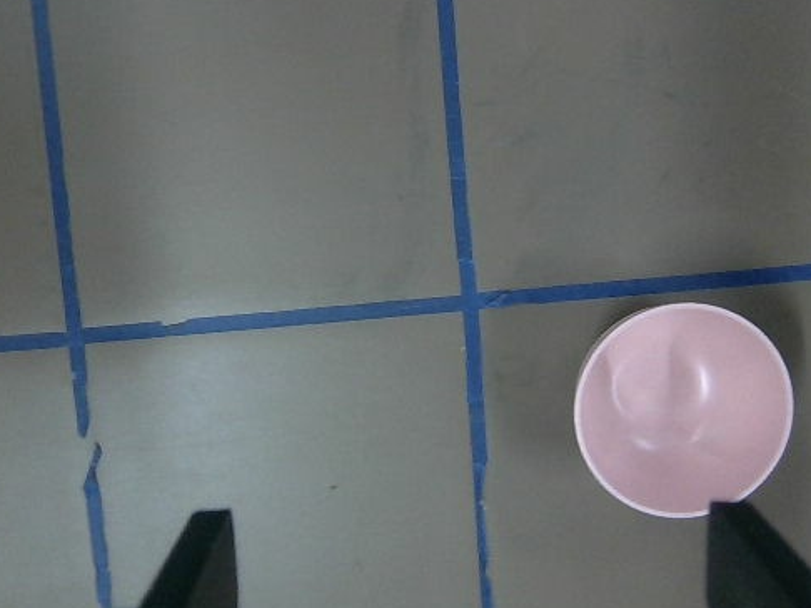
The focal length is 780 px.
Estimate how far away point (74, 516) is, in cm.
48.4
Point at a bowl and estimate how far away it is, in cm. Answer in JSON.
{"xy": [685, 401], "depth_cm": 47.6}
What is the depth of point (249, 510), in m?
0.483
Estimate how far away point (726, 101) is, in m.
0.463
